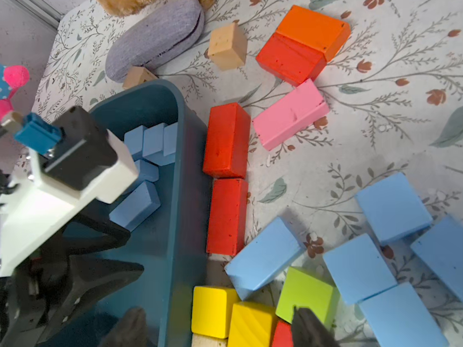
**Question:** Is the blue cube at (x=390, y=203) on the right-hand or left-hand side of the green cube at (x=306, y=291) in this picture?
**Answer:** right

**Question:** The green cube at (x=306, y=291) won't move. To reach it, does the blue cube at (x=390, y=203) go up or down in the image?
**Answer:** down

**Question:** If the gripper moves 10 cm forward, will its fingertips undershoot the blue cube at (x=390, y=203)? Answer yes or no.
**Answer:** no

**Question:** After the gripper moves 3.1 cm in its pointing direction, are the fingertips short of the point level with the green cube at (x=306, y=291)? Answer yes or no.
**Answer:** yes

